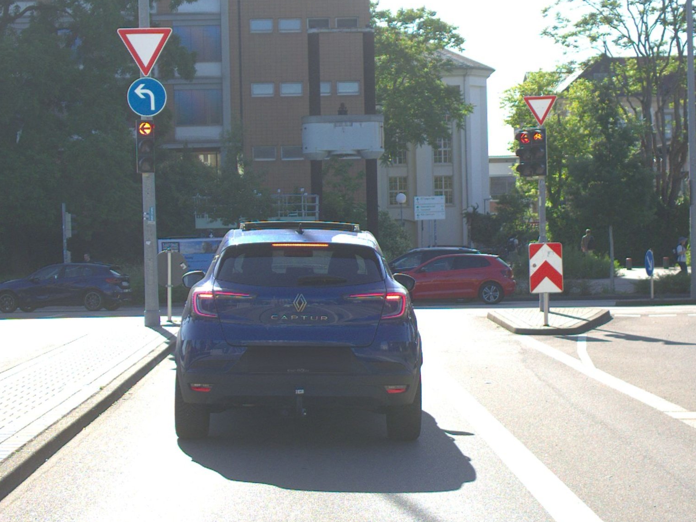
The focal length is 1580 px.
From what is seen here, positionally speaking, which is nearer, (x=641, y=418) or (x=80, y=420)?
(x=80, y=420)

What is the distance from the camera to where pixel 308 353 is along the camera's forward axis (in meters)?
10.8

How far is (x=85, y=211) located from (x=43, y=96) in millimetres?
9357

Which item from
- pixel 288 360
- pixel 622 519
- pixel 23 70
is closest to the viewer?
pixel 622 519

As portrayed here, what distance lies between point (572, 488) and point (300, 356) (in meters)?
2.17

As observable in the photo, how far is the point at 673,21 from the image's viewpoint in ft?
250

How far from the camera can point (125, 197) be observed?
6332 centimetres

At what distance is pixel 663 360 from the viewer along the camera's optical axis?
1932cm

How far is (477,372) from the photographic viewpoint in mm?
17629

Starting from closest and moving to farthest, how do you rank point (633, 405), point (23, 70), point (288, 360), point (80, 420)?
point (288, 360), point (80, 420), point (633, 405), point (23, 70)

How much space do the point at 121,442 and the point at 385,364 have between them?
214cm

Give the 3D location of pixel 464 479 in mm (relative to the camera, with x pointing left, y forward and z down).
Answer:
(-742, 10030, 1377)

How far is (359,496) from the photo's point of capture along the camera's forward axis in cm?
925

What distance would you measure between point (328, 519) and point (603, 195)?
42040 millimetres

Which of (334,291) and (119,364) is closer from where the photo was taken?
(334,291)

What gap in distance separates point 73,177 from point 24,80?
18.3ft

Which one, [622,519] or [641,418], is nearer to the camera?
[622,519]

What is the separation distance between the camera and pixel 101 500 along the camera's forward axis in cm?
905

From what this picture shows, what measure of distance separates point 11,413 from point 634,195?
127 ft

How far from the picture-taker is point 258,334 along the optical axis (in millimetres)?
10859

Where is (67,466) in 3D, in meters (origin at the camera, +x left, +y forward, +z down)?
(1.83, 10.28, 1.33)

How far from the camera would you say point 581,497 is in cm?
928

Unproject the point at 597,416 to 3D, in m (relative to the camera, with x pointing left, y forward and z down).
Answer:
(-2.13, 13.49, 1.32)
